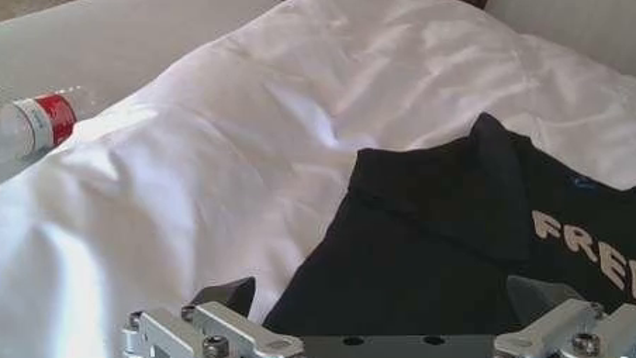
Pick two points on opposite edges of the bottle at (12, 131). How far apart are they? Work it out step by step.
Physical size ≈ 6.4 cm
Endpoints: (4, 106), (21, 158)
Size in the image = √((21 - 4)² + (158 - 106)²) = 55 px
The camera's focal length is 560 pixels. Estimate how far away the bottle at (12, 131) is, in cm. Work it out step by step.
Depth = focal length × physical size / size in the image = 560 × 6.4 / 55 = 65.2 cm
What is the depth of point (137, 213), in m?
0.357
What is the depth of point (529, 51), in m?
1.401
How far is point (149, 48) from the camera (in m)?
1.069
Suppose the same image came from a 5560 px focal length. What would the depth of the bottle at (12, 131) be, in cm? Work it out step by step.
Depth = focal length × physical size / size in the image = 5560 × 6.4 / 55 = 647.0 cm
